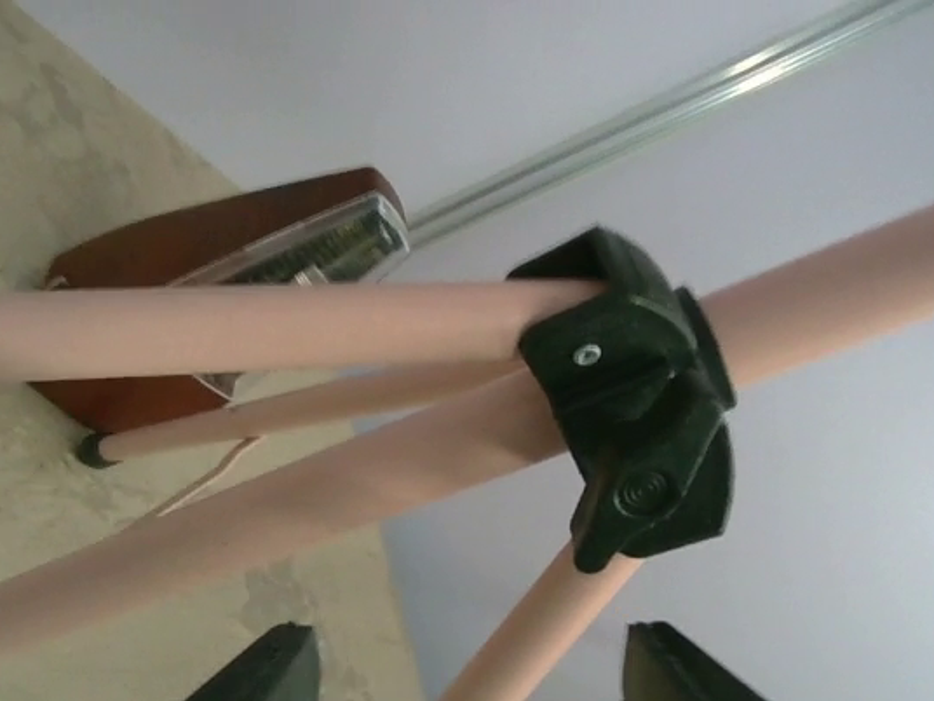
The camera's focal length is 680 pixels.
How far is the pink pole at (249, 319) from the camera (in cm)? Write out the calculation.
Actual size ≈ 1.2 cm
Edges: (249, 289), (251, 369)
Size in the image = √((251 - 249)² + (369 - 289)²) = 80 px
Distance = focal length · actual size / size in the image = 680 · 1.2 / 80 = 10.2 cm
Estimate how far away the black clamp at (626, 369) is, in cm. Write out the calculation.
Actual size ≈ 5.5 cm
Edges: (590, 231), (673, 548)
Size in the image = √((673 - 590)² + (548 - 231)²) = 328 px
Distance = focal length · actual size / size in the image = 680 · 5.5 / 328 = 11.4 cm
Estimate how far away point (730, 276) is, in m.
0.690
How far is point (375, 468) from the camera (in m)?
0.133
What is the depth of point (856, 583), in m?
0.597
